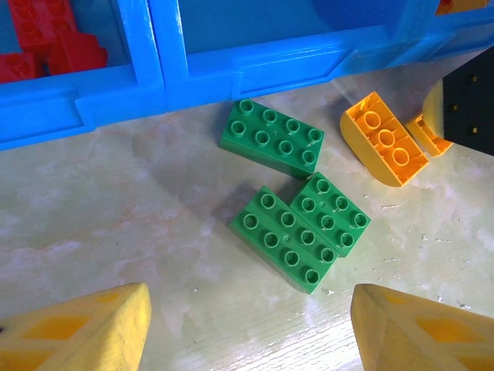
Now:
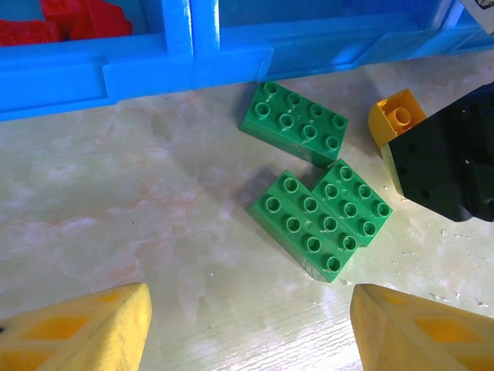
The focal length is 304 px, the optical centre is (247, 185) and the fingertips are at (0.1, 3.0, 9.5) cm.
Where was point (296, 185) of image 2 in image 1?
[273, 201]
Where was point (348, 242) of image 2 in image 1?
[326, 254]
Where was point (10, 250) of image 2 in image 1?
out of view
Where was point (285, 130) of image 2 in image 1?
[262, 146]
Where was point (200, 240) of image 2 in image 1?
[183, 257]
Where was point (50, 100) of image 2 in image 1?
[29, 133]
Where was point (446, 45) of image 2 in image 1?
[420, 53]
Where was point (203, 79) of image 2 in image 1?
[178, 102]
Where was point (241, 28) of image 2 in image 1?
[210, 53]
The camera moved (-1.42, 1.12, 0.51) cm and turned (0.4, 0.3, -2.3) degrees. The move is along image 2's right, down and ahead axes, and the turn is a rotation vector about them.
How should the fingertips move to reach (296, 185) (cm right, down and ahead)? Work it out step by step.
In image 1: (273, 201)
Lens distortion: small
Corrected for the turn = (273, 201) rotated by (-0.4, -0.3, 2.3) degrees = (271, 204)
Shift in x = 271 - 296 = -25 px
Pixels from centre = 271 - 247 = 24 px
Depth = (focal length * move right - pixels from centre * move ahead) / shift = (304 * (-1.42) - 24 * 0.51) / (-25) = (-431.68 - 12.24) / (-25) = -443.92 / (-25) = 17.8 cm
Right of the camera = (x - centre x) * depth / focal length = (296 - 247) * 17.8 / 304 = 2.9 cm
Down from the camera = (y - centre y) * depth / focal length = (185 - 185) * 17.8 / 304 = 0.0 cm
From the fingertips = (right, down, depth) - fingertips = (2.9, 0.0, 17.8) - (0.1, 3.0, 9.5) = (2.8, -3.0, 8.3) cm
Would closing now pinch that exact spot? no
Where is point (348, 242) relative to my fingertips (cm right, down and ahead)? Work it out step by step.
In image 1: (326, 254)
Lens distortion: small
Corrected for the turn = (326, 254) rotated by (-0.4, -0.3, 2.3) degrees = (322, 259)
Shift in x = 322 - 348 = -26 px
Pixels from centre = 322 - 247 = 75 px
Depth = (focal length * move right - pixels from centre * move ahead) / shift = (304 * (-1.42) - 75 * 0.51) / (-26) = (-431.68 - 38.25) / (-26) = -469.93 / (-26) = 18.1 cm
Right of the camera = (x - centre x) * depth / focal length = (348 - 247) * 18.1 / 304 = 6.0 cm
Down from the camera = (y - centre y) * depth / focal length = (242 - 185) * 18.1 / 304 = 3.4 cm
From the fingertips = (right, down, depth) - fingertips = (6.0, 3.4, 18.1) - (0.1, 3.0, 9.5) = (5.9, 0.4, 8.6) cm
Would closing now pinch that exact spot? no
